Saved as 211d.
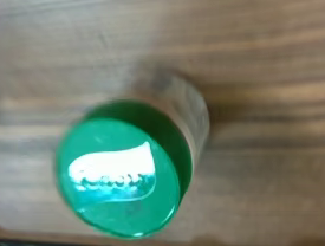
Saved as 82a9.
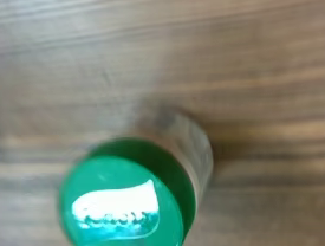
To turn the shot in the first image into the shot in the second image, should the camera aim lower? no
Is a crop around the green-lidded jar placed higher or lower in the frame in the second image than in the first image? lower
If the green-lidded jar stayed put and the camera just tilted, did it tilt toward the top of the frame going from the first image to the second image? yes
